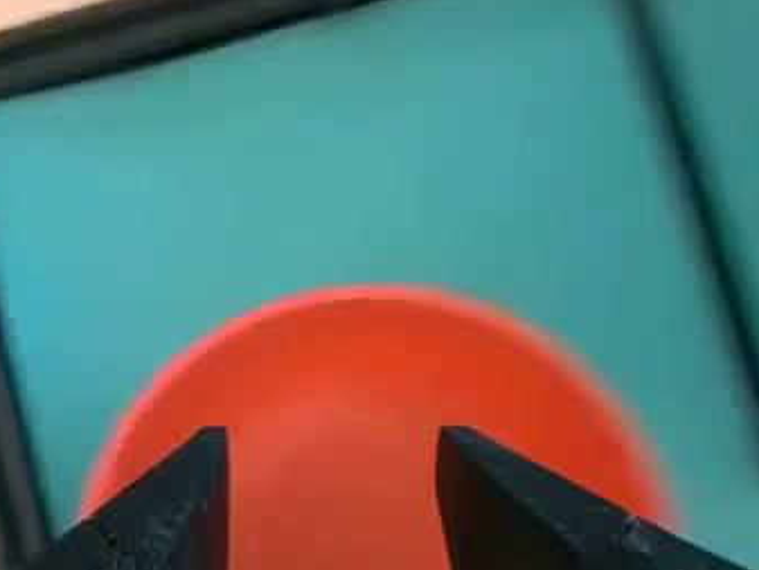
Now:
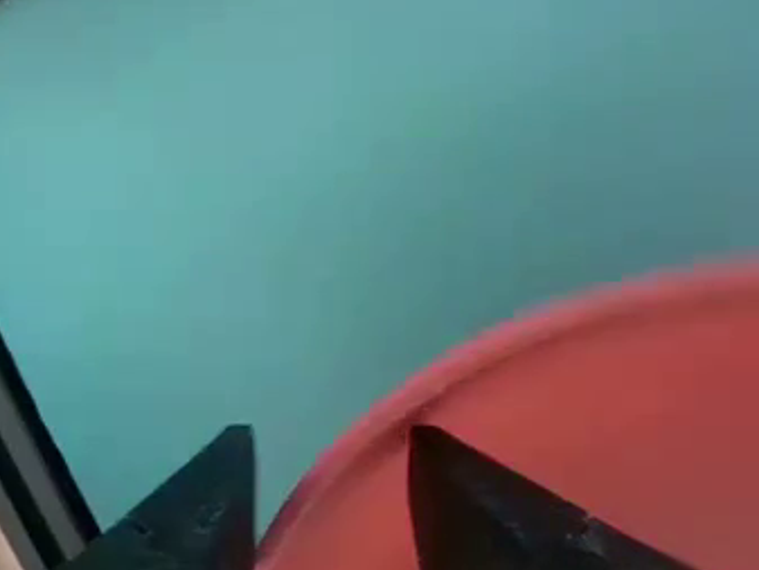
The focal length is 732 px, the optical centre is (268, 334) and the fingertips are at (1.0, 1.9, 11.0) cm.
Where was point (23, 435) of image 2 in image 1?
[3, 387]
